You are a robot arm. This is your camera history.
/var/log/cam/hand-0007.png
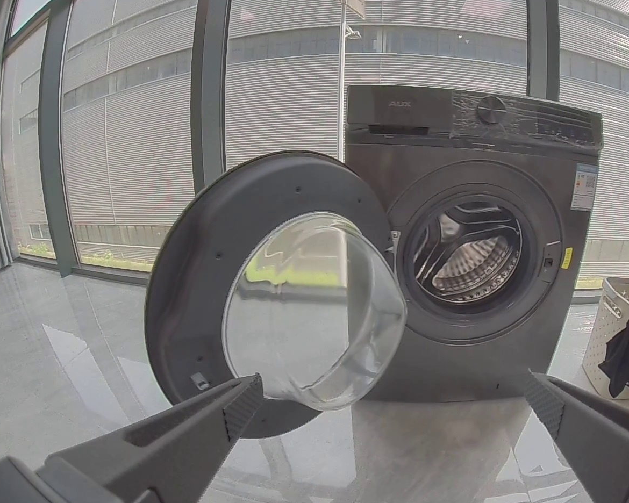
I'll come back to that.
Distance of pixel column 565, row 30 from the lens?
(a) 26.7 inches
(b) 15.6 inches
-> (a)
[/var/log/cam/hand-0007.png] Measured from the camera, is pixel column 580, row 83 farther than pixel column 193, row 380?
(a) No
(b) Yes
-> (b)
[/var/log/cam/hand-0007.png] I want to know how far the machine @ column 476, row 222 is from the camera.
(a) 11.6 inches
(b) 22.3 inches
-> (b)
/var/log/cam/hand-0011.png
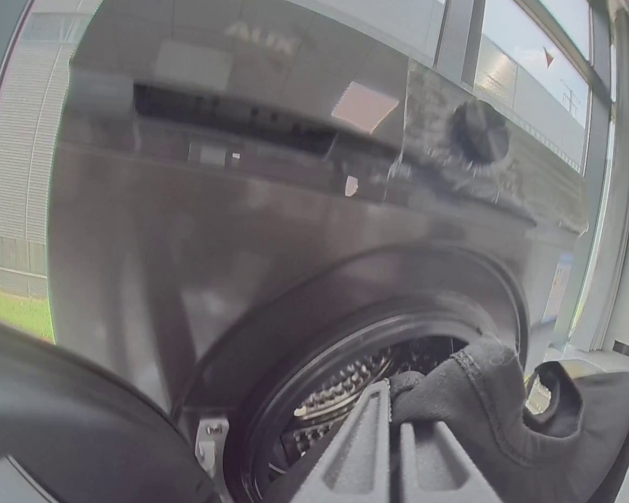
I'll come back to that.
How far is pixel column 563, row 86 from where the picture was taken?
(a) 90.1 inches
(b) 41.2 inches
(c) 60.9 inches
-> (b)
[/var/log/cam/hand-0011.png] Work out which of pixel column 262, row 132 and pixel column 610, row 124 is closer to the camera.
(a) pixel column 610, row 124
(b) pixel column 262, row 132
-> (b)
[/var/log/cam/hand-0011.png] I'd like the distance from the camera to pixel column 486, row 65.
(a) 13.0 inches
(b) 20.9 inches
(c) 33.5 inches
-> (c)
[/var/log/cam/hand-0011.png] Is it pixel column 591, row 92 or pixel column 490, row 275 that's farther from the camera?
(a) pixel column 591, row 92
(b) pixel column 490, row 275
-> (a)
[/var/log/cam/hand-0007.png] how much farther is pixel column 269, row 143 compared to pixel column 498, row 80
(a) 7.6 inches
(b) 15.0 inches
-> (b)
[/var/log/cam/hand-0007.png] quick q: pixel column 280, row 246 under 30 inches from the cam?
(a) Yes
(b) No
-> (a)
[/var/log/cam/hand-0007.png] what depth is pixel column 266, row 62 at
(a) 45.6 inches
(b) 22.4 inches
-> (a)
